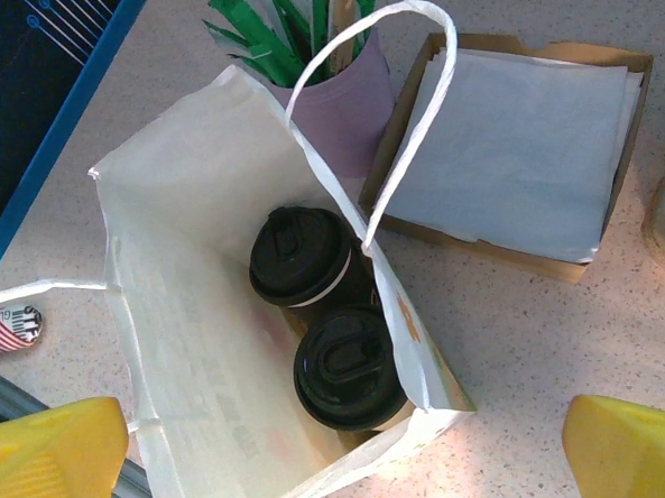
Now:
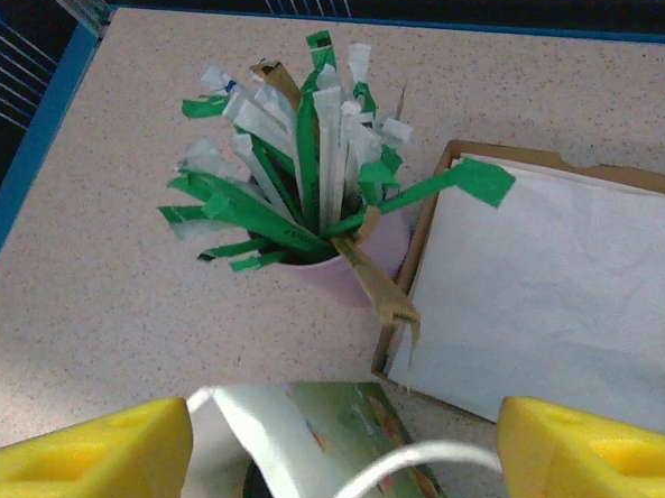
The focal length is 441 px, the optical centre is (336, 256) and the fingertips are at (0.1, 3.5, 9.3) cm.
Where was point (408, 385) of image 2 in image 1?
[392, 214]
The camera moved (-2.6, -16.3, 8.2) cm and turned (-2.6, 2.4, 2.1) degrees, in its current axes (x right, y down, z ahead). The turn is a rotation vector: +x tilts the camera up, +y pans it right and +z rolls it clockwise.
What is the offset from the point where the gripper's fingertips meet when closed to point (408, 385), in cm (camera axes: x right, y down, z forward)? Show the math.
In image 1: (392, 214)
Lens distortion: small
Corrected for the turn = (392, 214) rotated by (2.6, -2.4, -2.1) degrees = (372, 192)
Shift in y = 192 - 385 = -193 px
Pixels from centre = 192 - 256 = -64 px
Depth = (focal length · move down - pixels from centre · move ahead) / shift = (441 · (-16.3) - (-64) · 8.2) / (-193) = (-7188.3 - (-524.8)) / (-193) = -6663.5 / (-193) = 34.5 cm
Right of the camera = (x - centre x) · depth / focal length = (408 - 336) · 34.5 / 441 = 5.6 cm
Down from the camera = (y - centre y) · depth / focal length = (385 - 256) · 34.5 / 441 = 10.1 cm
From the fingertips = (right, down, depth) - fingertips = (5.6, 10.1, 34.5) - (0.1, 3.5, 9.3) = (5.5, 6.6, 25.2) cm
Between the fingers? no
